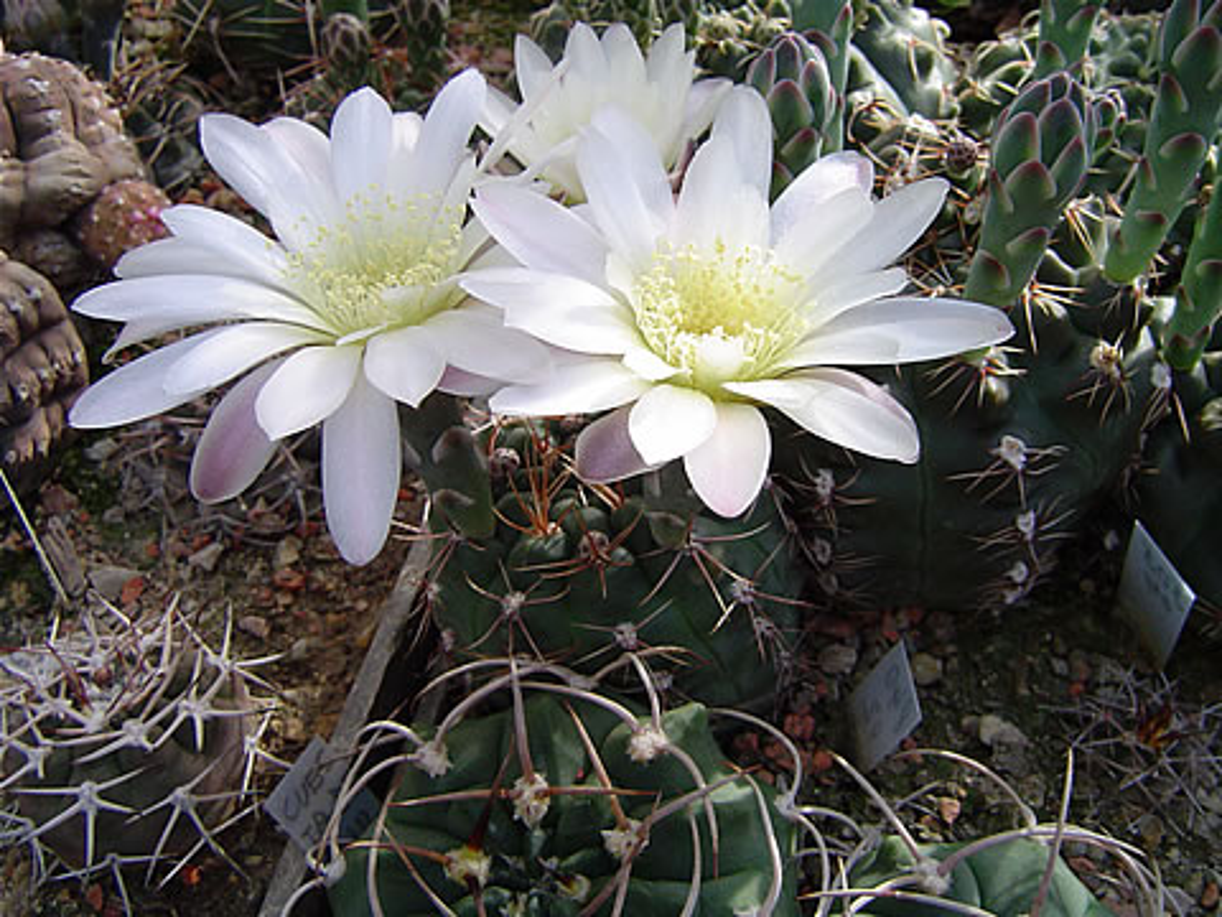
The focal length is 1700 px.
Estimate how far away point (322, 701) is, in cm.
31.1
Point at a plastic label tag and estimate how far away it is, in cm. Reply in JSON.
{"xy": [1154, 597], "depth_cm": 29.3}
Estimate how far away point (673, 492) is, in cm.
24.1
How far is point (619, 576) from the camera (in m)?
0.252
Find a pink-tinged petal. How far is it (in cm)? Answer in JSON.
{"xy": [902, 332], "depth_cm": 21.6}
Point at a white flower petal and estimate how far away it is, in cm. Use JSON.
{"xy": [192, 301], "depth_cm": 21.6}
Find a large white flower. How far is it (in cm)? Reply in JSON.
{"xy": [719, 304], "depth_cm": 22.9}
